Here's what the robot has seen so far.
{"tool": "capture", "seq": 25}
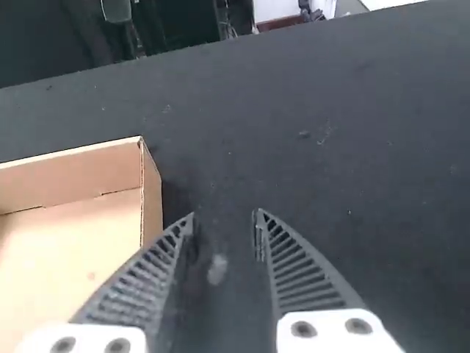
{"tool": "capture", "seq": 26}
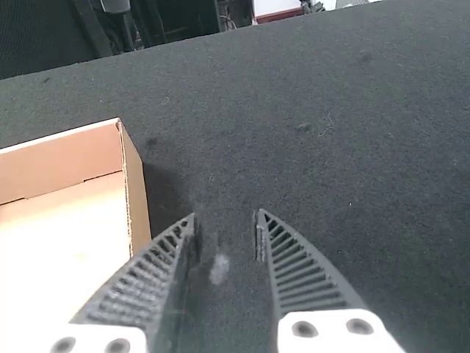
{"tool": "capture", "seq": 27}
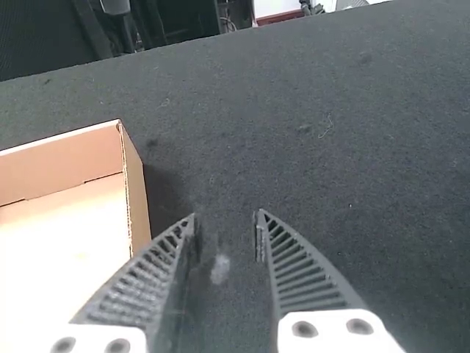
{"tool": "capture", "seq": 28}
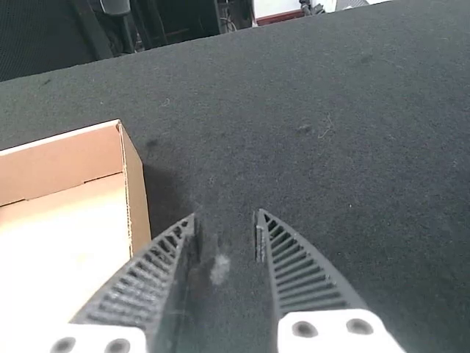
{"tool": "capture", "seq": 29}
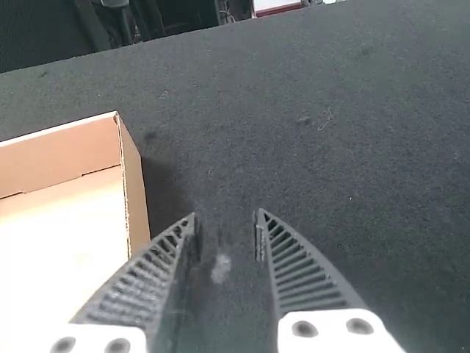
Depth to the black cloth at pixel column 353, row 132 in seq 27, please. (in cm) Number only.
25.9

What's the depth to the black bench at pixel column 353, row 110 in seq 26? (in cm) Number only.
27.1

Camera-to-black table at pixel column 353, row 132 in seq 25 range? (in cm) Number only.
26.4

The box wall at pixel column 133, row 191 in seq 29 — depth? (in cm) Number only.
21.1

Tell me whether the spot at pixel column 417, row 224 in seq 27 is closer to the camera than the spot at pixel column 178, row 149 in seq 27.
Yes.

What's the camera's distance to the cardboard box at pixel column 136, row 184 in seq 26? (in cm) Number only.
22.6

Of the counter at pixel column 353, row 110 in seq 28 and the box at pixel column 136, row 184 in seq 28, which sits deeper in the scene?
counter

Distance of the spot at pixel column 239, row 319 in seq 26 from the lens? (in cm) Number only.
19.2

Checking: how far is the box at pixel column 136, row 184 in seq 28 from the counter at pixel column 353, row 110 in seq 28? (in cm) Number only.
18.0

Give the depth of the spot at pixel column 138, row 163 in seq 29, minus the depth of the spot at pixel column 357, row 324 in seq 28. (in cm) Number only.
17.1

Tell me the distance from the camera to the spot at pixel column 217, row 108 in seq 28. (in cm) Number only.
30.0

